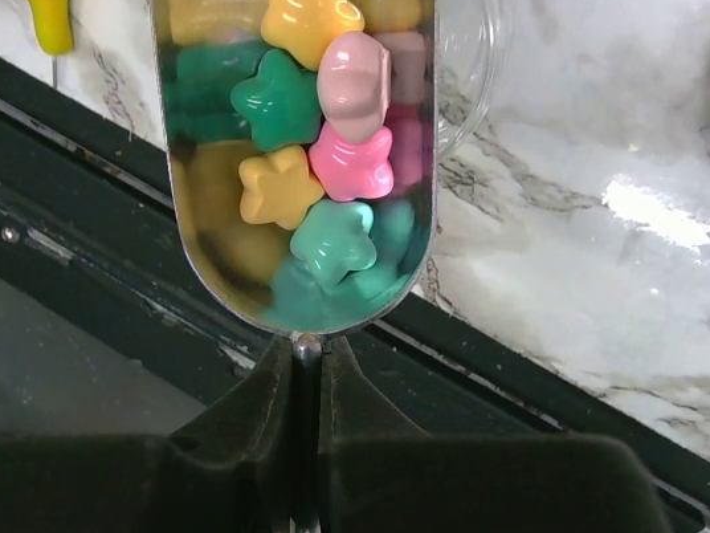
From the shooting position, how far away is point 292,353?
0.118m

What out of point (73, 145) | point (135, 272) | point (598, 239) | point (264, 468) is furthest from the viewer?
point (135, 272)

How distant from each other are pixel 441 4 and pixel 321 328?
0.462ft

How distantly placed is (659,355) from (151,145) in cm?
26.5

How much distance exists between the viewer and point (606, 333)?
236mm

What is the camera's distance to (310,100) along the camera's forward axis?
4.79 inches

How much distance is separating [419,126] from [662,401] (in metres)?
0.201

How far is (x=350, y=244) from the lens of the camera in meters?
0.124

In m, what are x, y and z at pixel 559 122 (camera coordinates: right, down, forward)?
(0.078, -0.055, 0.202)

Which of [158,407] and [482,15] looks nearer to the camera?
[482,15]

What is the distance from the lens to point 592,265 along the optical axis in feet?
0.734

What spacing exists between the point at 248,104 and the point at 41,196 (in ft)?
0.857

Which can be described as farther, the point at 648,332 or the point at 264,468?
the point at 648,332

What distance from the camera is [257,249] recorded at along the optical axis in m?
0.129

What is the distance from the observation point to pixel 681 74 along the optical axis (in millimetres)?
183

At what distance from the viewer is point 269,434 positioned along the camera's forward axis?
74 mm

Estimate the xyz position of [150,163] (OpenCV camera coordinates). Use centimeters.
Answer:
(-11.1, -5.6, 27.7)

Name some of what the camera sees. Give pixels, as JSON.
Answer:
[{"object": "clear scoop", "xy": [225, 302]}]
